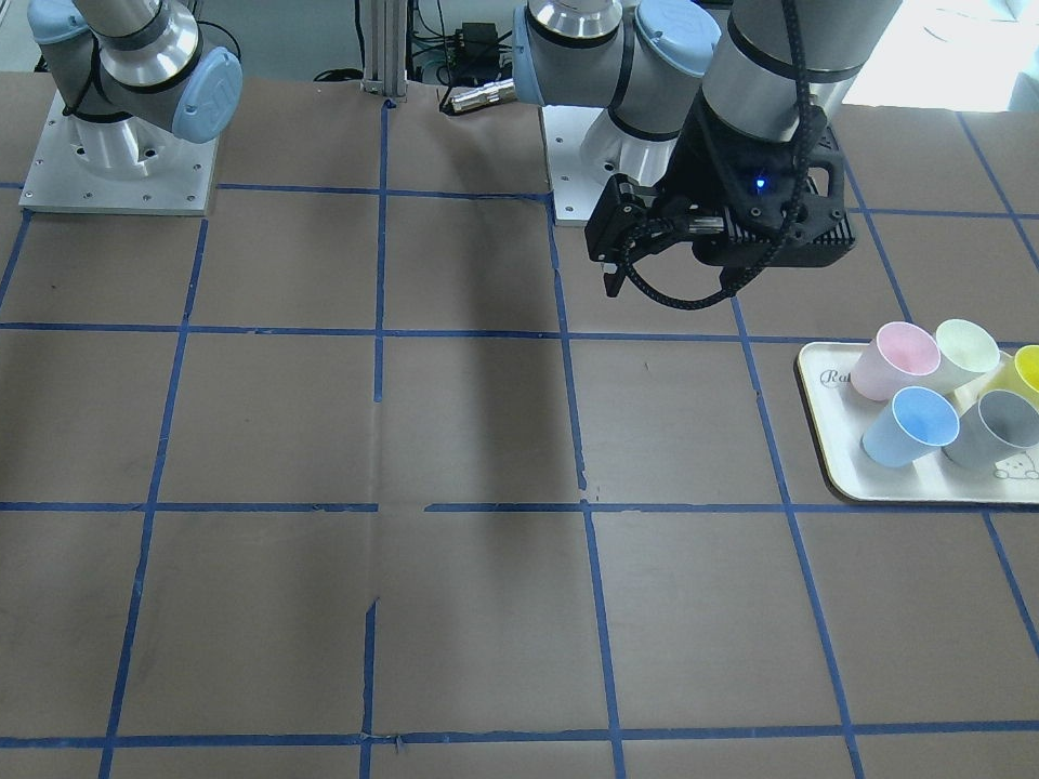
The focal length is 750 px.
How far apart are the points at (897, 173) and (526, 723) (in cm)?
100.0
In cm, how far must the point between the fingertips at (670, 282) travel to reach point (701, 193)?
12.5
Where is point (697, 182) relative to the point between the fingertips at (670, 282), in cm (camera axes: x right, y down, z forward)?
-2.1, -4.3, -12.0
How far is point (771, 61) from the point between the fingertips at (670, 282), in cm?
21.4
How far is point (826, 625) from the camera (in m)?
0.808
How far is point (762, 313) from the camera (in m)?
1.018
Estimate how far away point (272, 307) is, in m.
0.984
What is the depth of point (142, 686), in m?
0.747
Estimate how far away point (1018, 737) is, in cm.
76.5
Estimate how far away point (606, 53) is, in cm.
93.0
